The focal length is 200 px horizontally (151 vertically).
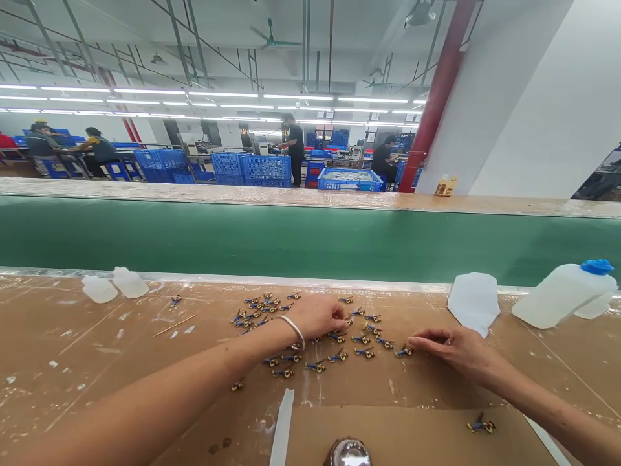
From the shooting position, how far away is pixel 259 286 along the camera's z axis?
456mm

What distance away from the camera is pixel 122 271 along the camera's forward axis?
40.5 centimetres

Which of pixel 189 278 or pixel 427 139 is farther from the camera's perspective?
pixel 427 139

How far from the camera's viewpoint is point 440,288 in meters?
0.453

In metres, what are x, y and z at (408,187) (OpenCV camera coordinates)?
(1.040, -0.635, 2.069)

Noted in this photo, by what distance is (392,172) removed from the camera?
4.001 metres

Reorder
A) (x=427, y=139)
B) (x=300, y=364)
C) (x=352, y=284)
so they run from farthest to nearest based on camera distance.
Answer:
1. (x=427, y=139)
2. (x=352, y=284)
3. (x=300, y=364)

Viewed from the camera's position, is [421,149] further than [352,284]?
Yes

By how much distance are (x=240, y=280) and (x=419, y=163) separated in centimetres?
218.4

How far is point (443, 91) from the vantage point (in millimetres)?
1486

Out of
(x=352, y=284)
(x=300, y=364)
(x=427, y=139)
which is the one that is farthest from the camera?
(x=427, y=139)

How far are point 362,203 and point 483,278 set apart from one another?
2.500 feet

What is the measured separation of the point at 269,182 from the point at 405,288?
3301mm

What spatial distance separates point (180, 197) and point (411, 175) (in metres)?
2.021

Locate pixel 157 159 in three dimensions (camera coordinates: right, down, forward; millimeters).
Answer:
(-2897, -1862, 3937)

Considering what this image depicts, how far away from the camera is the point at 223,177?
3.896 m

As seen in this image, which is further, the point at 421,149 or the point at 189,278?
the point at 421,149

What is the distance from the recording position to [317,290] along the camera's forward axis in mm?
447

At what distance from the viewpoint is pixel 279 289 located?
1.454ft

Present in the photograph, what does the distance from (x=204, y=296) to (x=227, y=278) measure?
0.065m

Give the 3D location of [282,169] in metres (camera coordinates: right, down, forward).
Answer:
(-0.437, -1.336, 3.195)

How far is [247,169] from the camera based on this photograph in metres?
3.220

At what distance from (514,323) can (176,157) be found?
5192 millimetres
